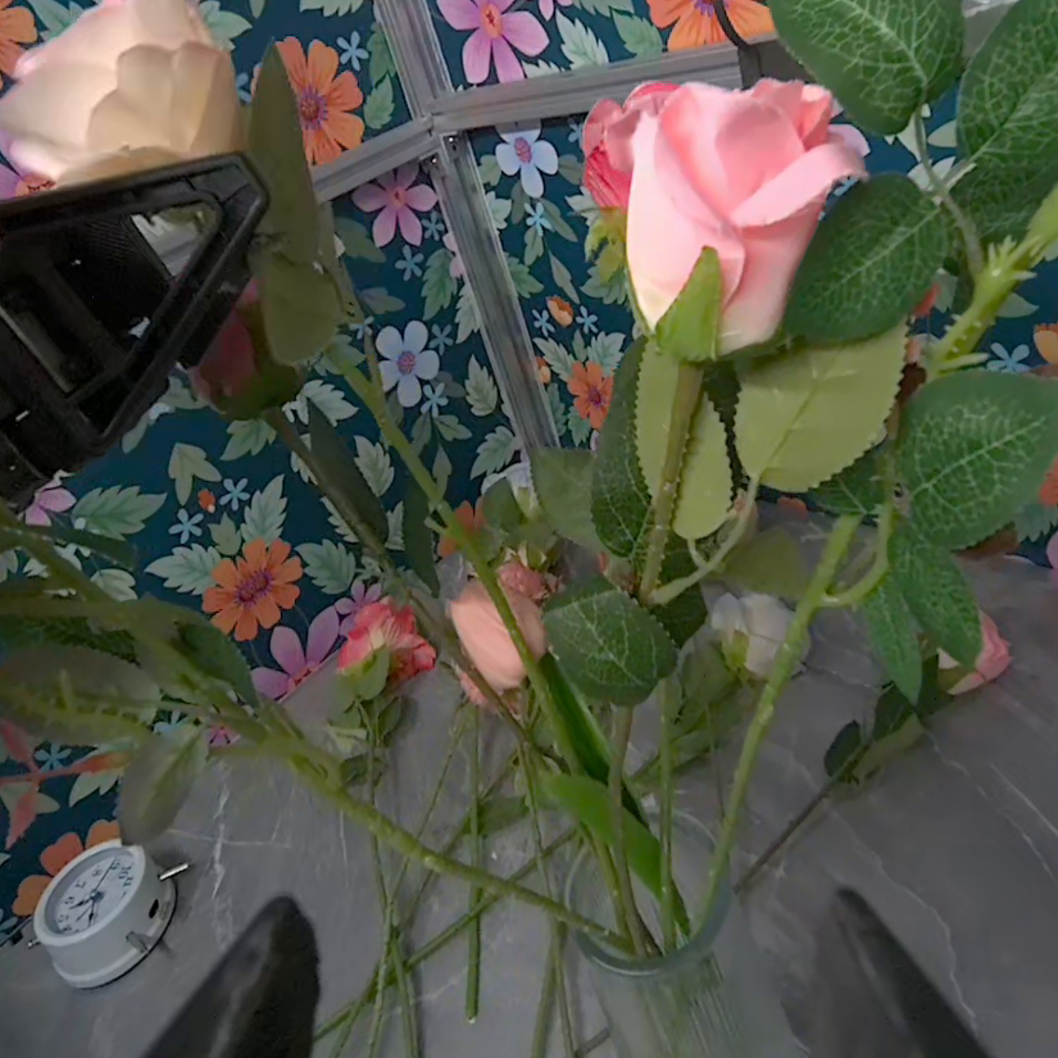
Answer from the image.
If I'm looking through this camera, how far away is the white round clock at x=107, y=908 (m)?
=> 0.626 m
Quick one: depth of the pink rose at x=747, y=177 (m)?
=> 0.169 m
